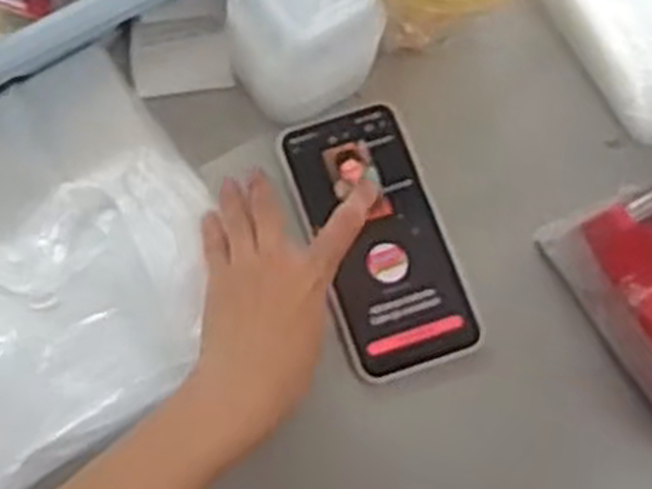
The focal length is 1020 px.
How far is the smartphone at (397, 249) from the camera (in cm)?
62.2
